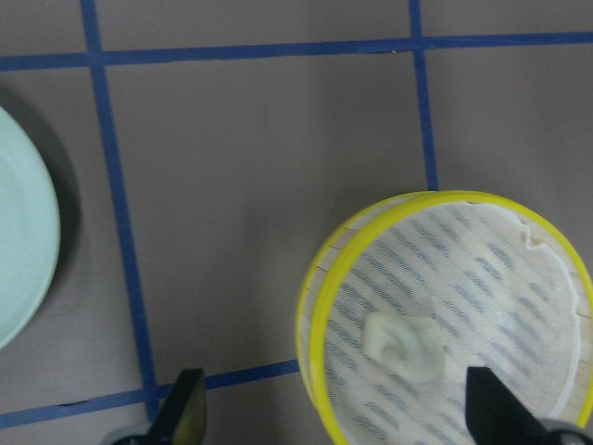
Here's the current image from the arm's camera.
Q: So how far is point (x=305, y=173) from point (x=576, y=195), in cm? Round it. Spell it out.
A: twenty-four centimetres
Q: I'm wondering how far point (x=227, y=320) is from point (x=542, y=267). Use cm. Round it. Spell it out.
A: twenty-four centimetres
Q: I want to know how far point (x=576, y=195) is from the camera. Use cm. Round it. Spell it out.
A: thirty-eight centimetres
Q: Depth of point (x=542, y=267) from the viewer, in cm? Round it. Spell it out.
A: thirty-three centimetres
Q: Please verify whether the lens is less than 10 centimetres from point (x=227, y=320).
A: nope
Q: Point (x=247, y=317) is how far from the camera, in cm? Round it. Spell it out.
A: thirty-two centimetres
